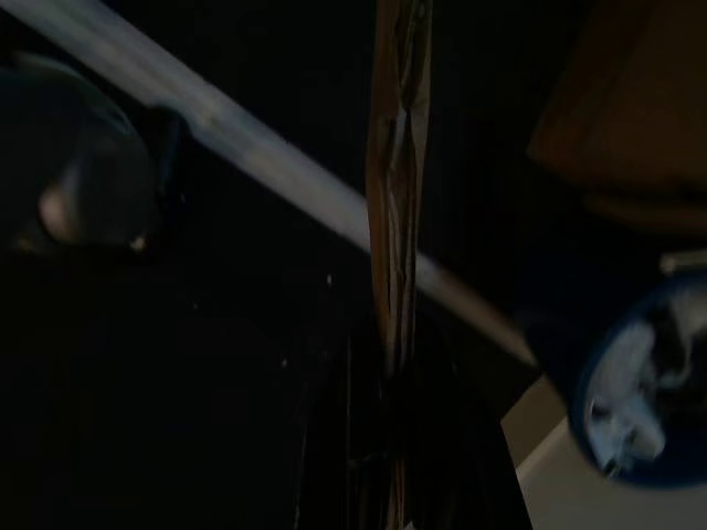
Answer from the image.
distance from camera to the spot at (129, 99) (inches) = 24.2
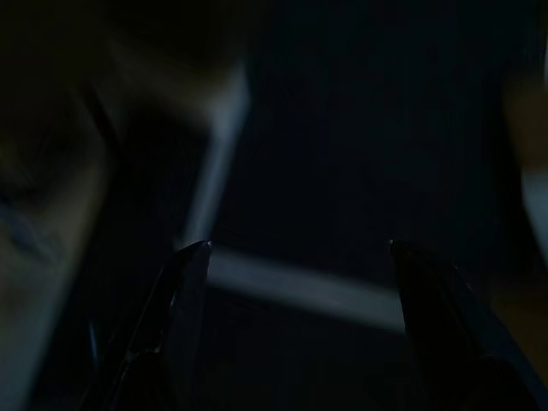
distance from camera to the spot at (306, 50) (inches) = 37.4
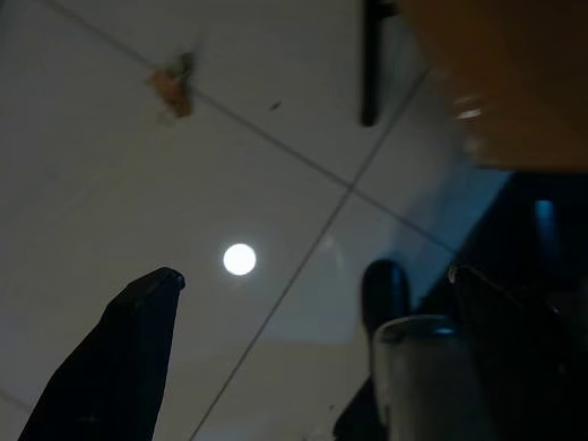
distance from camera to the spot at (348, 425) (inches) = 27.7
